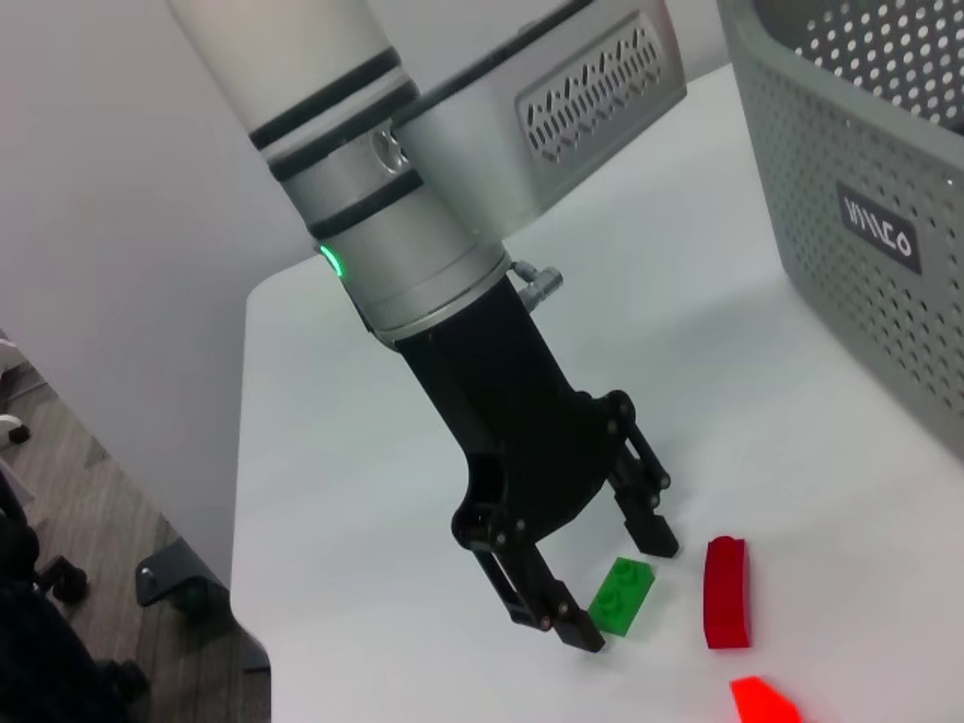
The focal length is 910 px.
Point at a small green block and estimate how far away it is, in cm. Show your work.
Location: (621, 592)
Edges: (602, 631), (639, 561)
Size in pixels = sqrt((639 - 602)^2 + (631 - 561)^2) = 79 px
Actual size ≈ 3.4 cm
Depth = focal length * actual size / size in pixels = 910 * 3.4 / 79 = 39.2 cm
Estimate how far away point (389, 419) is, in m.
0.559
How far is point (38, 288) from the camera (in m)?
0.784
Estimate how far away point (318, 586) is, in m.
0.469
